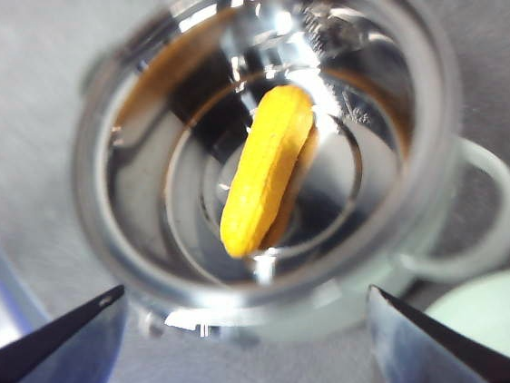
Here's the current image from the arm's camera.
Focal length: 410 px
### To get to the yellow corn in this view, which way must the steamer slide, left or right?
right

### Can you confirm whether the yellow corn is wider than 0.02 meters? (Y/N)
Y.

